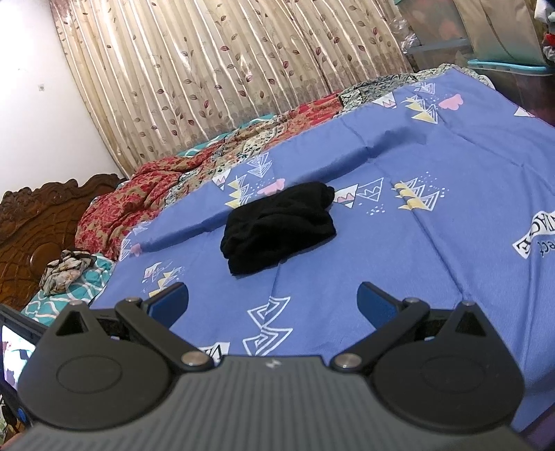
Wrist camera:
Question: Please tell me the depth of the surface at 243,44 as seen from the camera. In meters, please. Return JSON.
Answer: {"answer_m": 1.166}

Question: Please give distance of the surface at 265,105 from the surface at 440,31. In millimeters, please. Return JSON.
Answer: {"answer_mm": 1007}

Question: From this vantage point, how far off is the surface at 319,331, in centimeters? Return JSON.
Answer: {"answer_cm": 28.6}

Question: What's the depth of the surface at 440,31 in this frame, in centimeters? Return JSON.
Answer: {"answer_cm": 68.1}

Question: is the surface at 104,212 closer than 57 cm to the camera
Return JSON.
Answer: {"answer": false}

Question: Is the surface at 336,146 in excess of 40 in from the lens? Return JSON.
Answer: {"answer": false}

